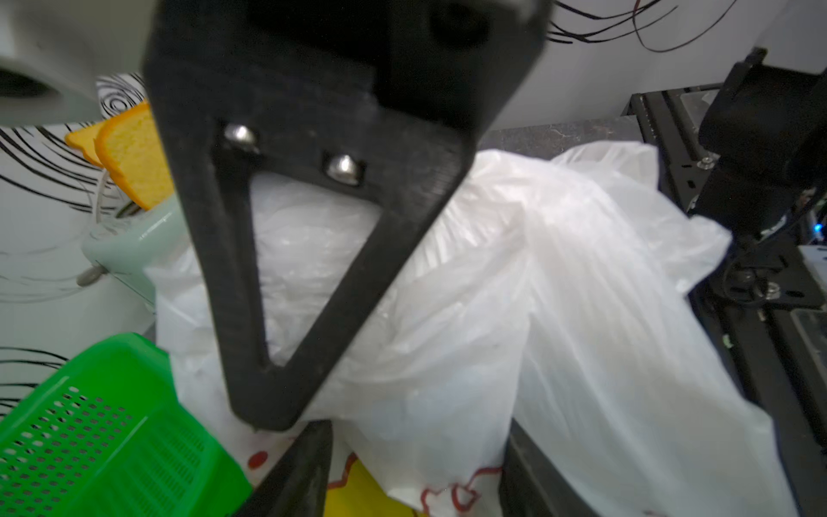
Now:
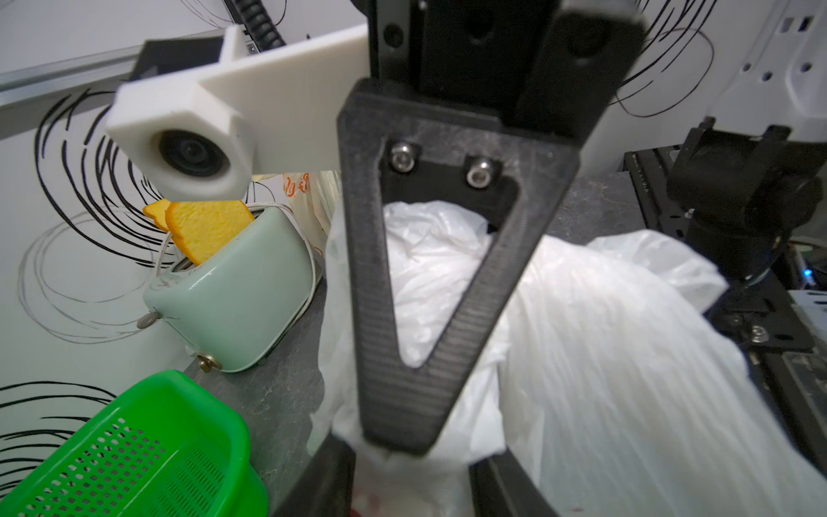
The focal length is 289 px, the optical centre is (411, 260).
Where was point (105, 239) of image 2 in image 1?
[25, 178]
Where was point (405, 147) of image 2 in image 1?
moved
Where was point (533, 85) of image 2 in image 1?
moved
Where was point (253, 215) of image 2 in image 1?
hidden
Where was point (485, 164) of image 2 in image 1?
moved
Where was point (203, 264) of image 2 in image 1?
[153, 209]
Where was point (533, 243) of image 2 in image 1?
moved
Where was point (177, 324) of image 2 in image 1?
[129, 280]
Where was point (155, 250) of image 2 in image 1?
[90, 191]
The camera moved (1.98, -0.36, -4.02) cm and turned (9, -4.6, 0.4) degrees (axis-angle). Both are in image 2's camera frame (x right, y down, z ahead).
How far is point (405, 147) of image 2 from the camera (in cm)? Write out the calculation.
Same point in image 1: it moved, so can't triangulate
Estimated depth ≈ 7.4 cm
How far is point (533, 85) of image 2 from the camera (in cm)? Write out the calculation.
Same point in image 1: it moved, so can't triangulate
Estimated depth ≈ 6.8 cm
